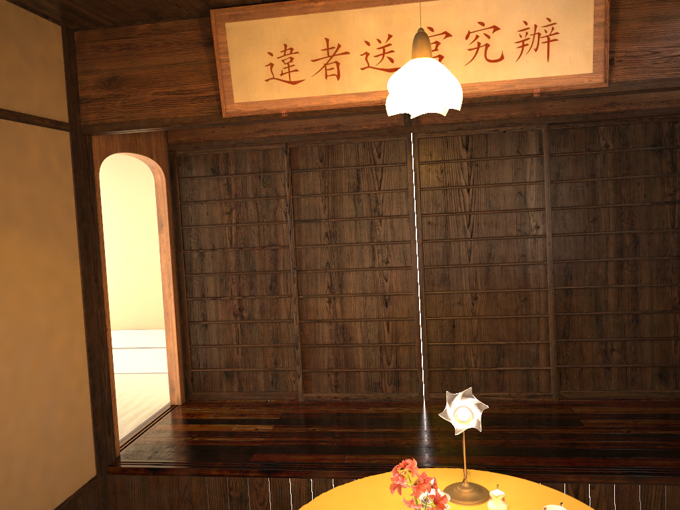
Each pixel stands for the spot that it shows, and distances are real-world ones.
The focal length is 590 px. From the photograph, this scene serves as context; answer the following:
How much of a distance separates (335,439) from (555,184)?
235 centimetres

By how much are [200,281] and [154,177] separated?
889 millimetres

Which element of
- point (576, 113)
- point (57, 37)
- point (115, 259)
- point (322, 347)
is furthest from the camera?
point (115, 259)

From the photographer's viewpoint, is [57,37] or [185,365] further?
[185,365]

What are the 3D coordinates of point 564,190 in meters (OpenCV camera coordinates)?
(1.61, -0.34, 4.23)

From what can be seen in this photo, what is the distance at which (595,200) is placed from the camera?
13.8ft

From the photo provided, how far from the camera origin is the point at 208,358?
4.73 m

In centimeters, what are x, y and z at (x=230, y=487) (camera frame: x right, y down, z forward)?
(-64, 146, 345)

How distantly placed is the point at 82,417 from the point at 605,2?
3.56 m

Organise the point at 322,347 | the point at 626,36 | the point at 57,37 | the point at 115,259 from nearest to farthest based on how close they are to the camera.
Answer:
1. the point at 626,36
2. the point at 57,37
3. the point at 322,347
4. the point at 115,259

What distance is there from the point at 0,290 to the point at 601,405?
381 centimetres

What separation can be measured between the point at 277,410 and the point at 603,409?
7.59ft

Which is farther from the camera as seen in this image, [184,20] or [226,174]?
[226,174]

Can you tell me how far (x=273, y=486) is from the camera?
134 inches

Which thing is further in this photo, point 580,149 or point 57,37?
point 580,149

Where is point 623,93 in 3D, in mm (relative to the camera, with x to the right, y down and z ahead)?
(1470, -751, 3056)

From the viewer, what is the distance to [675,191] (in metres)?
4.12

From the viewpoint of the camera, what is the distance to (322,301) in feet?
14.8

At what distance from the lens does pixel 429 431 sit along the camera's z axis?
3842 mm

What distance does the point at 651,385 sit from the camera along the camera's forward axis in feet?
13.9

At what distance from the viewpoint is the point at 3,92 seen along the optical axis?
9.33ft

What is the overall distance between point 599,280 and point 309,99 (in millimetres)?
2514

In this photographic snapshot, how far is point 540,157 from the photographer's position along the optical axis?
4198 mm
